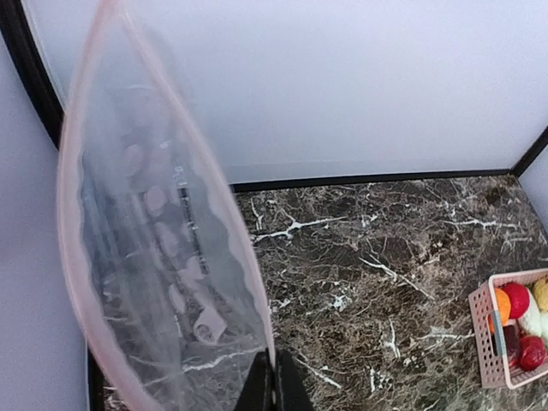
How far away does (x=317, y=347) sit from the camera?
1.374ft

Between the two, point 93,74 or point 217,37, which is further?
point 217,37

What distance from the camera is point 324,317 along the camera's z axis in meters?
0.45

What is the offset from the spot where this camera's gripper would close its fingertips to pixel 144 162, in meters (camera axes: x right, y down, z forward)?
(-0.109, -0.093, 0.147)

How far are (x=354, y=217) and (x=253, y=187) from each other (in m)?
0.21

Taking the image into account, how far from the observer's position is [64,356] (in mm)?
333

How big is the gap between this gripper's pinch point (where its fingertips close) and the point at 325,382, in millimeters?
375

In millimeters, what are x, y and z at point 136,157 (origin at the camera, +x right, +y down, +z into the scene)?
(-113, -43, 237)

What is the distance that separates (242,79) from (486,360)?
634 millimetres

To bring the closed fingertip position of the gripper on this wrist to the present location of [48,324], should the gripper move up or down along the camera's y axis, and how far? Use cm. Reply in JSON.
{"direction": "down", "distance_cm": 11.6}

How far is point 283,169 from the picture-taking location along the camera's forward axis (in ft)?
1.93

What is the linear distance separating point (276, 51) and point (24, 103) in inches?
15.00

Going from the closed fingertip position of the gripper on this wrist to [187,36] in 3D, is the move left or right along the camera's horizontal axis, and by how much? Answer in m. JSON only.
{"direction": "left", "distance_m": 0.110}

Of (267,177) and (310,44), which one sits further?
(267,177)

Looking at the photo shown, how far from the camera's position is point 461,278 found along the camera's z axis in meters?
0.49

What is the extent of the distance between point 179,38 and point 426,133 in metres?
0.52

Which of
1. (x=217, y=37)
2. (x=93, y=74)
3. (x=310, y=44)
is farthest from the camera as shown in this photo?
(x=310, y=44)

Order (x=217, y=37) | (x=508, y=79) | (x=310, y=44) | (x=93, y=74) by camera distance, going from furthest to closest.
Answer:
(x=508, y=79)
(x=310, y=44)
(x=217, y=37)
(x=93, y=74)

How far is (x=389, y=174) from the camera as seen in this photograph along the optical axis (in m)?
0.64

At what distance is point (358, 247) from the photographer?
52.3 centimetres

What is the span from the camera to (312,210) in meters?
0.56

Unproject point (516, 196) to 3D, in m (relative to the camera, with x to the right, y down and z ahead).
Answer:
(0.732, -0.029, 0.641)

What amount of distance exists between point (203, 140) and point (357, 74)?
0.934 ft

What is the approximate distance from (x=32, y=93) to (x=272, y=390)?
475 millimetres

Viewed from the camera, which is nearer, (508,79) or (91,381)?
(91,381)

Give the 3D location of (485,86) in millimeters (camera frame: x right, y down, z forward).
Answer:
(459, -252, 459)

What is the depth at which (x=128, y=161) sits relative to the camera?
0.767 ft
